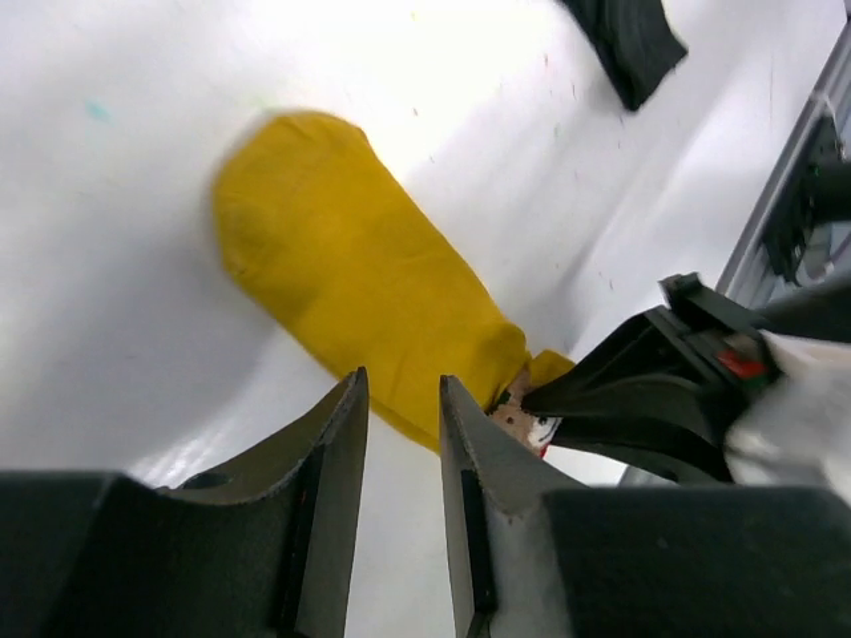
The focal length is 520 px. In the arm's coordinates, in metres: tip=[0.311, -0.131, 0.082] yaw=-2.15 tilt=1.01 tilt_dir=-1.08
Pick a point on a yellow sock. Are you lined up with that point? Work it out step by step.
Yellow sock: at (359, 286)
Going straight down, the gripper lands at: (293, 357)
Error right in the image ≈ 0.026 m
Error up in the image ≈ 0.029 m
Image right, in the arm's axes = (cos(yaw), sin(yaw)) = (cos(-2.15), sin(-2.15)) = (-0.547, -0.837)
Image up, in the arm's axes = (-sin(yaw), cos(yaw)) = (0.837, -0.547)
Move = error right * image right + error up * image up = 0.026 * (-0.547, -0.837) + 0.029 * (0.837, -0.547) = (0.010, -0.038) m
New position = tip + move = (0.311, -0.131) + (0.010, -0.038) = (0.321, -0.169) m
Length of the move = sqrt(0.010^2 + (-0.038)^2) = 0.039 m
Lined up (within 0.02 m)? 0.039 >= 0.02, so no
